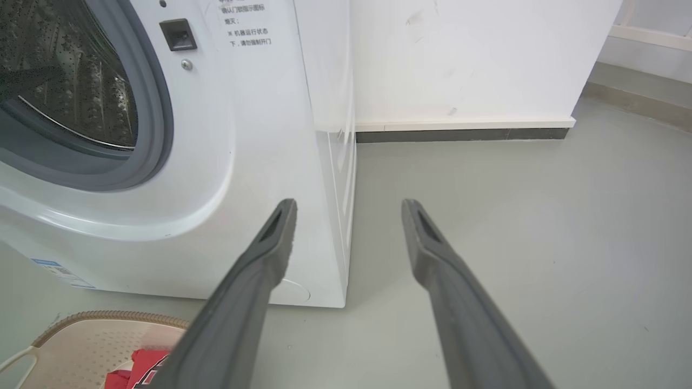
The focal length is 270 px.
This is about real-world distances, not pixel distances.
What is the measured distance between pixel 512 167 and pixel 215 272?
81.1cm

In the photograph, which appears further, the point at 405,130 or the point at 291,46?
the point at 405,130

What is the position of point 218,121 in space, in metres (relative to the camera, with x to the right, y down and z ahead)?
(-0.120, -0.066, 0.253)

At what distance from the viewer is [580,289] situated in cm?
49.9

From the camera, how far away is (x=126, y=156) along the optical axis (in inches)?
14.60

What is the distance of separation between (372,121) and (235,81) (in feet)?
2.325

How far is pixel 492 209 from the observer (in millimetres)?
668

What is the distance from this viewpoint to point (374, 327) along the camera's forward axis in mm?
487

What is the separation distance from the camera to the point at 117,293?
0.566m

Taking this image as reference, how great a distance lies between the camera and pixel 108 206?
0.364 metres

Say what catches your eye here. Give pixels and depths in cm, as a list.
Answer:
- white wall (460,54): 70.8 cm

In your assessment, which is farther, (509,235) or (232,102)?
(509,235)

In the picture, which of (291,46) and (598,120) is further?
(598,120)

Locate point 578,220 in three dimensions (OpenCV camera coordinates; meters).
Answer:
(0.559, 0.072, 0.615)

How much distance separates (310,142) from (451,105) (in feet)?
2.312

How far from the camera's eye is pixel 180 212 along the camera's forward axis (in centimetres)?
35.4

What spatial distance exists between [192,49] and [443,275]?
9.57 inches

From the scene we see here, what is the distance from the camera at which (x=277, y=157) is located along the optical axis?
255mm
